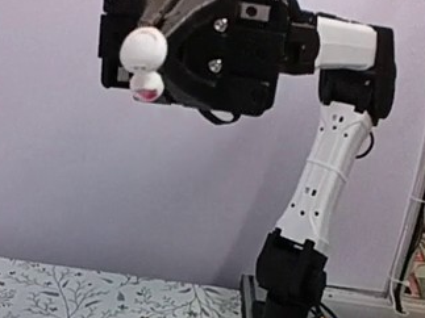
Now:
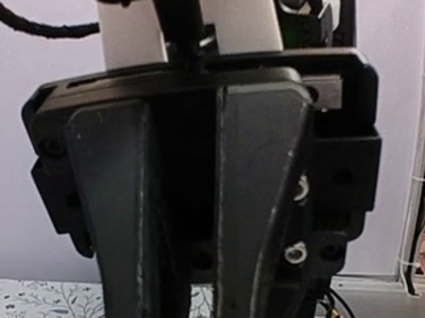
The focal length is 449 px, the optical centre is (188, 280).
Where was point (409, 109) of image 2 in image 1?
[416, 131]
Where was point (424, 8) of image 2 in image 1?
out of view
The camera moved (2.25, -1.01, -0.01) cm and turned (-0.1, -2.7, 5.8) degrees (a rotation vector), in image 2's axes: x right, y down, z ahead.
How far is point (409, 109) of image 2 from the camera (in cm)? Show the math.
Same point in image 1: (416, 131)
Lens distortion: too large to triangulate
Depth ~ 66.0 cm
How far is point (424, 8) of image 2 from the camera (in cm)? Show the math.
Same point in image 1: out of view, so can't triangulate
Depth ~ 58.4 cm
